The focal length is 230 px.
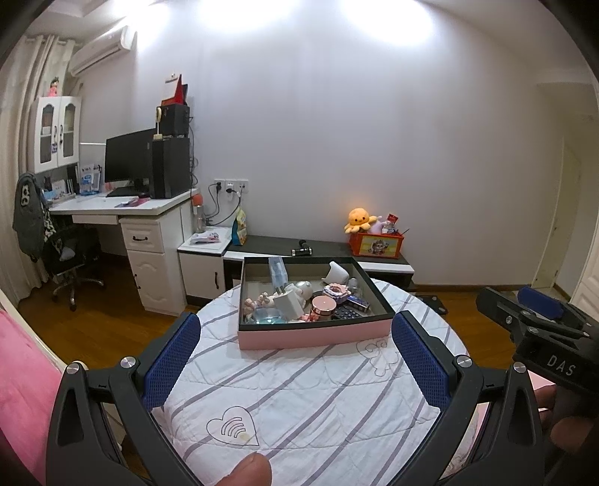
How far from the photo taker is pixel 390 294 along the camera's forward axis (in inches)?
20.76

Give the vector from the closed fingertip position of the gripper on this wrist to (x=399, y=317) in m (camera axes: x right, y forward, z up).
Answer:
(0.052, -0.030, -0.001)

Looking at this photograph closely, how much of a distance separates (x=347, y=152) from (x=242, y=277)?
1240 mm

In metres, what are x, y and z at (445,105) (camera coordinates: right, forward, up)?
(1.125, 1.198, 1.038)

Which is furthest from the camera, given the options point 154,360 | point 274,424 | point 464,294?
point 464,294

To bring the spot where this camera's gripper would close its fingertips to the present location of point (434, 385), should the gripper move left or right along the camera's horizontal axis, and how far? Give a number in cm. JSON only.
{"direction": "right", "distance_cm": 5.3}

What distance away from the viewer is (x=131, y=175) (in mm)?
1310

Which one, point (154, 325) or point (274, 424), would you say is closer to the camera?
point (274, 424)

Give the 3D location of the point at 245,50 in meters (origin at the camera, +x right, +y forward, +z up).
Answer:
(-0.332, 1.124, 1.334)

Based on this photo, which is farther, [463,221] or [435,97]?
[463,221]

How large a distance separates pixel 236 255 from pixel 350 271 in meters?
0.89

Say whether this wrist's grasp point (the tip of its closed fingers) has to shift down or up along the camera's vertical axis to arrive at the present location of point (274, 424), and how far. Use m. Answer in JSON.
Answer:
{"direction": "down", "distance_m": 0.198}

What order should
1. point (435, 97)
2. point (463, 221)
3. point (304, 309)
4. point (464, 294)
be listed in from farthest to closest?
point (464, 294)
point (463, 221)
point (435, 97)
point (304, 309)

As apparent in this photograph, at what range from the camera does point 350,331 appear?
37.2cm

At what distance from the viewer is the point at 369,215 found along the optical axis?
61.12 inches

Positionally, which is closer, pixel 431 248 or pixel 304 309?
pixel 304 309

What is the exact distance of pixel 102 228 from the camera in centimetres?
166.3

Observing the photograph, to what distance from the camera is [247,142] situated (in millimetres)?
1386

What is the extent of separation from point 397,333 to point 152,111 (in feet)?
6.33

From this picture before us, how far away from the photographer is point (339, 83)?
121.4 centimetres

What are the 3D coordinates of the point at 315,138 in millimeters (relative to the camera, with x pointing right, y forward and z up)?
(137, 1369, 690)

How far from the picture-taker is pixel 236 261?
51.49 inches

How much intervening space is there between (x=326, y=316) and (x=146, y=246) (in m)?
1.14

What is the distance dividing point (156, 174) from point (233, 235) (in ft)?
2.06

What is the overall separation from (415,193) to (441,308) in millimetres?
926

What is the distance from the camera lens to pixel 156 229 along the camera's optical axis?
3.501 feet

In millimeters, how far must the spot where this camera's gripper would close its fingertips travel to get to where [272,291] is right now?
397
